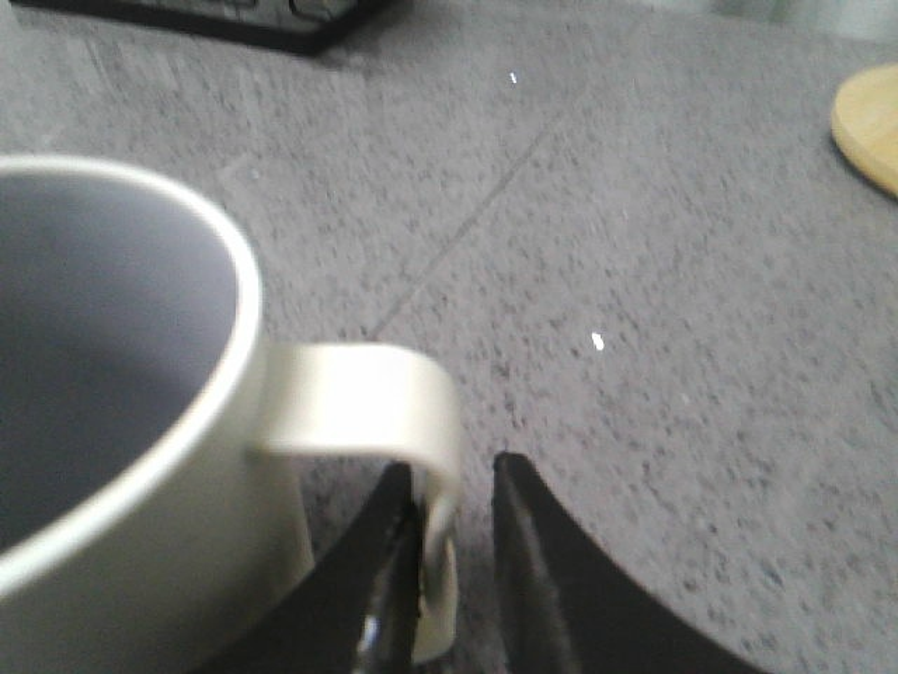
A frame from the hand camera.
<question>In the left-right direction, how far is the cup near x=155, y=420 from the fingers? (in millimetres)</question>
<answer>From here, 58 millimetres to the left.</answer>
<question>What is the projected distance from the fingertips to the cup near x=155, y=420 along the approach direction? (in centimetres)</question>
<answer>1.7 centimetres forward.</answer>
